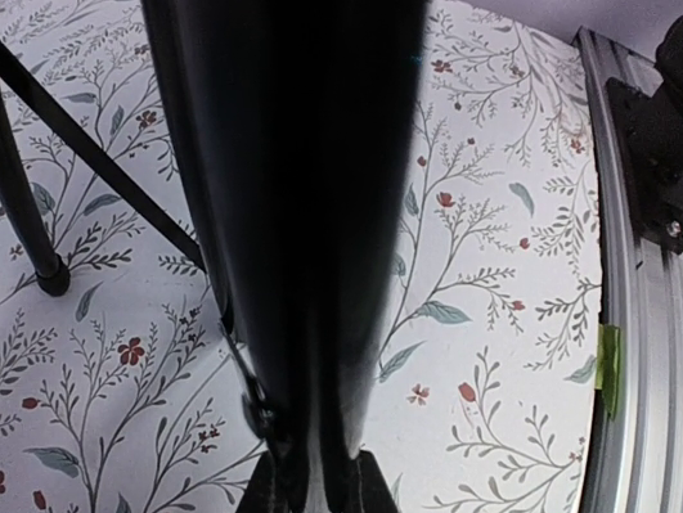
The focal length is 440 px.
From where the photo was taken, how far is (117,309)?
0.672 feet

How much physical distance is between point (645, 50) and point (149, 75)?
1.864 ft

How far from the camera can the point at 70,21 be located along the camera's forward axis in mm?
327

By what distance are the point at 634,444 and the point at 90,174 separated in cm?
36.9

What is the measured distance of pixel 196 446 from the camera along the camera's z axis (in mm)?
179

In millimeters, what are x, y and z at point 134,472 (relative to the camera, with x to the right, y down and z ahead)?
(-93, 99, 168)

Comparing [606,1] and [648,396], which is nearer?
[648,396]

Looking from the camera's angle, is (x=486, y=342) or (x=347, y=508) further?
(x=486, y=342)

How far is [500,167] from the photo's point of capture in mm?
287

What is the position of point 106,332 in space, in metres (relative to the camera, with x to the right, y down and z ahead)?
(-0.119, 0.039, 0.198)

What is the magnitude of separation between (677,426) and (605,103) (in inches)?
11.45

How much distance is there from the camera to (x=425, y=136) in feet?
0.954

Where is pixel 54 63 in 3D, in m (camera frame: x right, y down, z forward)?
(-0.244, -0.166, 0.294)

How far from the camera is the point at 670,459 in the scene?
19.6 cm

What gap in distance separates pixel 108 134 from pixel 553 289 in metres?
0.303

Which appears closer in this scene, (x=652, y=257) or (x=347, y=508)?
(x=347, y=508)

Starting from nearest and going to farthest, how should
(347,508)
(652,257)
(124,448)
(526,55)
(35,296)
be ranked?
(347,508), (124,448), (35,296), (652,257), (526,55)

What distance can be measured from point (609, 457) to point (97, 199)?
337mm

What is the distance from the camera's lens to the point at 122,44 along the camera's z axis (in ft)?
1.022

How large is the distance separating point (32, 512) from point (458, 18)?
0.507 metres

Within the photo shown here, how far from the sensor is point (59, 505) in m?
0.152

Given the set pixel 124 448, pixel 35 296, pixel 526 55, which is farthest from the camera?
pixel 526 55

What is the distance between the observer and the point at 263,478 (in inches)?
3.04
